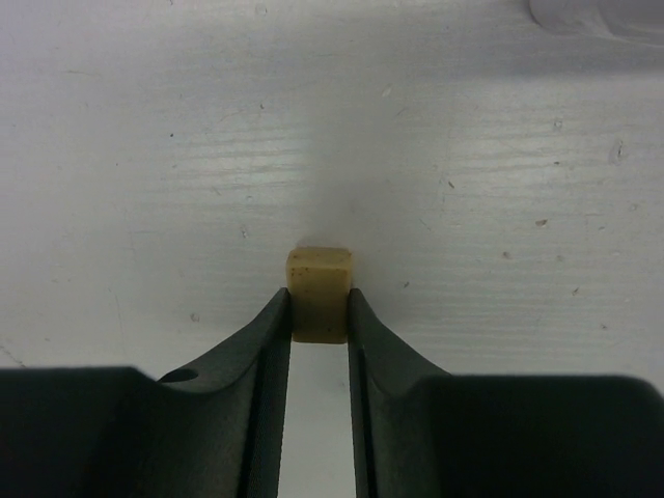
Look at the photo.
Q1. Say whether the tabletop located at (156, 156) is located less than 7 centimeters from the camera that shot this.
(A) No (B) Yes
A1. (A)

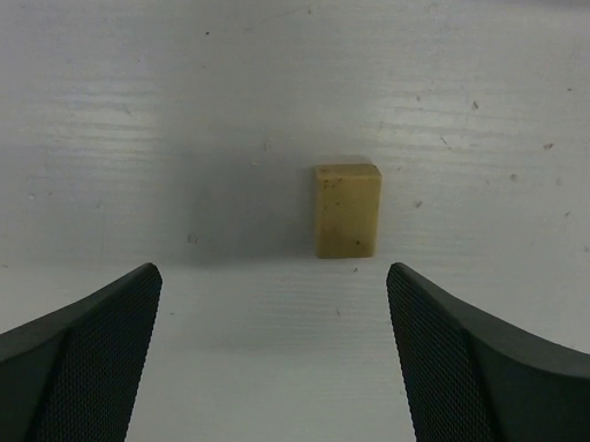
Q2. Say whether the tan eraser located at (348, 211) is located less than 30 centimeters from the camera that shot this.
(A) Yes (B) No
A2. (A)

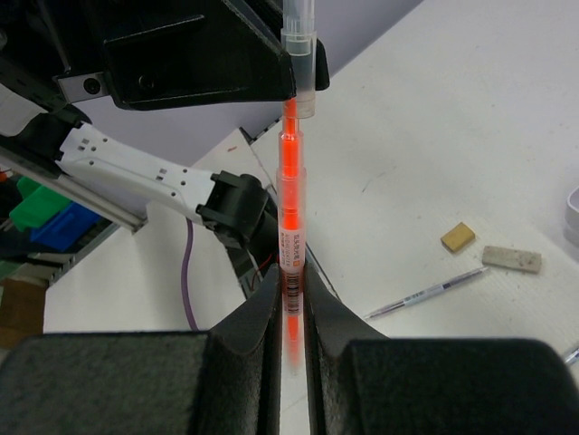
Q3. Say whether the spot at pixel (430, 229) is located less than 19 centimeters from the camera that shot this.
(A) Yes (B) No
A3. (B)

